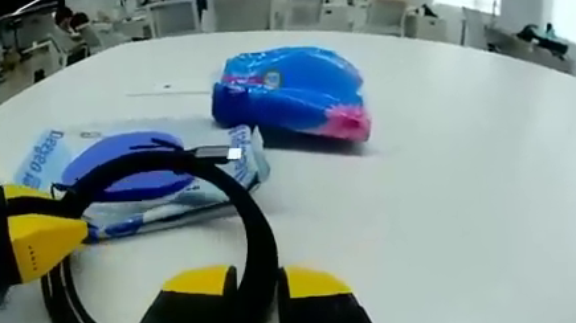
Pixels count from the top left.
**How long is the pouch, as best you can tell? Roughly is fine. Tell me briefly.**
13 centimeters, roughly.

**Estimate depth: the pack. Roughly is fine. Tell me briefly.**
18 centimeters.

